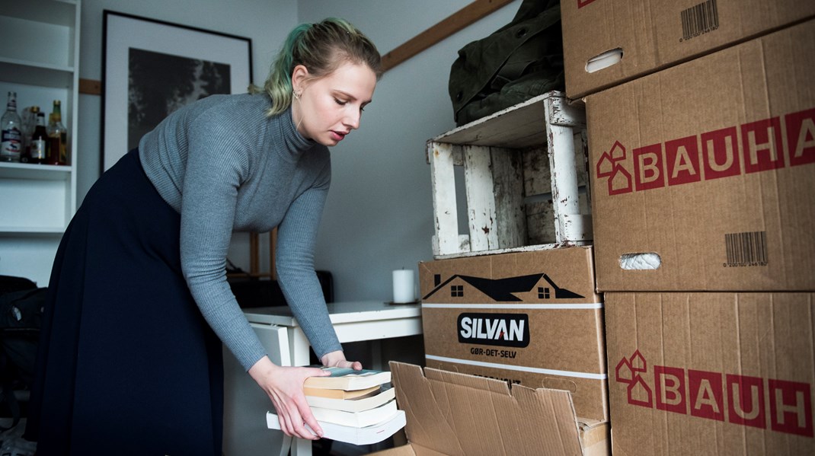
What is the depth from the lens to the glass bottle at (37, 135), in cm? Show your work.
Edges: (38, 107), (37, 163)
Actual size across the view ≈ 23.1 cm
Size in pixels = √((38 - 37)² + (163 - 107)²) = 56 px
Focal length ≈ 570 px
Distance = focal length · actual size / size in pixels = 570 · 23.1 / 56 = 235.1 cm
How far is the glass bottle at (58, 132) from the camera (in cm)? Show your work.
Edges: (56, 100), (58, 165)
Actual size across the view ≈ 27.5 cm
Size in pixels = √((58 - 56)² + (165 - 100)²) = 65 px
Distance = focal length · actual size / size in pixels = 570 · 27.5 / 65 = 241.2 cm
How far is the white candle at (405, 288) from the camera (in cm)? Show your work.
Edges: (404, 269), (404, 304)
Actual size across the view ≈ 10.3 cm
Size in pixels = 304 - 269 = 35 px
Distance = focal length · actual size / size in pixels = 570 · 10.3 / 35 = 167.7 cm
